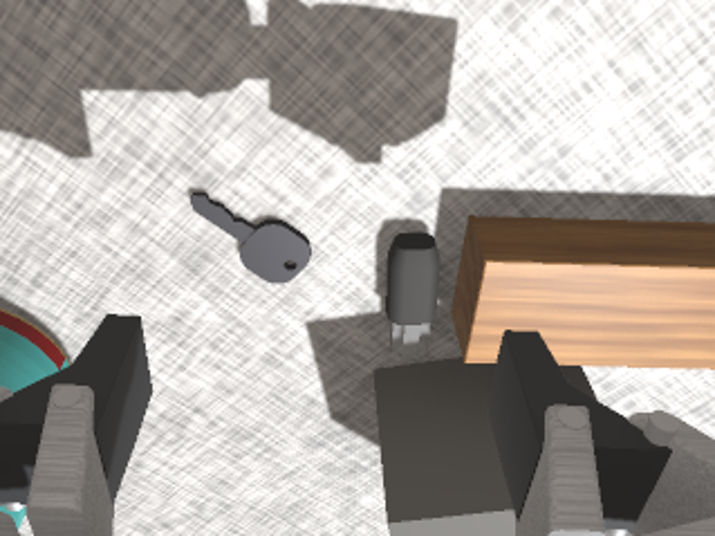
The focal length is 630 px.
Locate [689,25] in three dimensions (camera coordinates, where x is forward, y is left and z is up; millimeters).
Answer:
(163, -83, 61)

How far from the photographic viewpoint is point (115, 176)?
0.18 m

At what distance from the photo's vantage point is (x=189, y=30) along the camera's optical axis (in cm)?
15.6

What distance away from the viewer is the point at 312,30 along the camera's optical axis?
158mm

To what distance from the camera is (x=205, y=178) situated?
180mm

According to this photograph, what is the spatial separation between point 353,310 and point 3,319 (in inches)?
4.44

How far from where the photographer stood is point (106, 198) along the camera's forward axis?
0.598 feet

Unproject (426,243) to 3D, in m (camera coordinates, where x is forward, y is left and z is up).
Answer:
(0.188, -0.019, 0.008)

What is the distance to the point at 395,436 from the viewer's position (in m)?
0.20

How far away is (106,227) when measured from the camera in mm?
188

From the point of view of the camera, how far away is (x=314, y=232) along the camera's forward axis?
0.19 m
